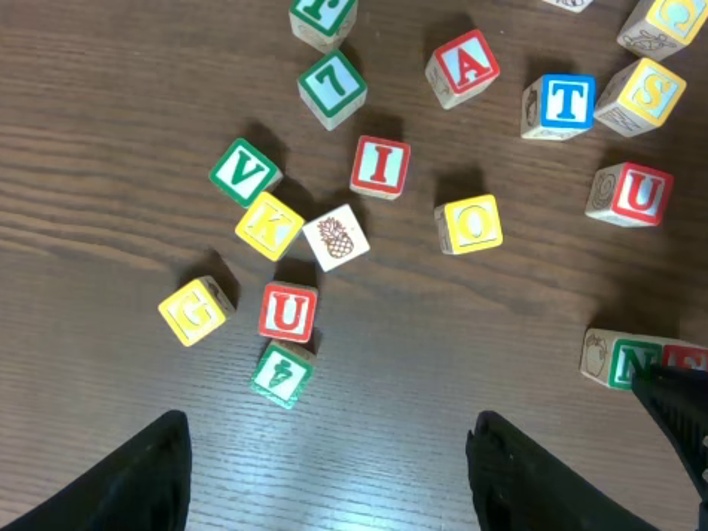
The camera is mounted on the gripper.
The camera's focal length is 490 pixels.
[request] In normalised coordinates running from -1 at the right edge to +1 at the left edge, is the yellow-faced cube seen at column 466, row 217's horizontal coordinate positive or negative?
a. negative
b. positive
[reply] a
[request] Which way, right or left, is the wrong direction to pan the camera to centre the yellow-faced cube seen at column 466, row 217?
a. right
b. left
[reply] b
